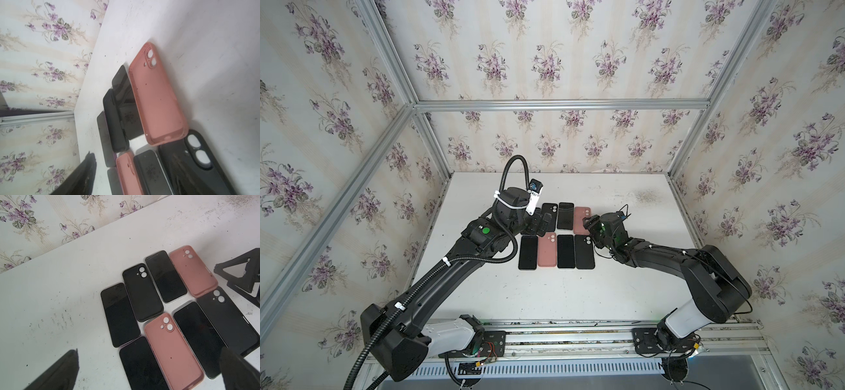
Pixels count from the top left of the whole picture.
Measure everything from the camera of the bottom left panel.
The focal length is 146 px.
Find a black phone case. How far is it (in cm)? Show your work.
Location: (229, 319)
Edges: (217, 331), (241, 312)
Size in the image = √((241 − 217)² + (331 − 312)²) = 31 px
True size ≈ 7.5 cm
Depth = focal length × true size ÷ size in the image = 146 × 7.5 ÷ 31 = 35.3 cm
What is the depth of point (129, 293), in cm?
40.2
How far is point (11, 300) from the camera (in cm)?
42.9
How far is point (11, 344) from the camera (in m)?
0.372
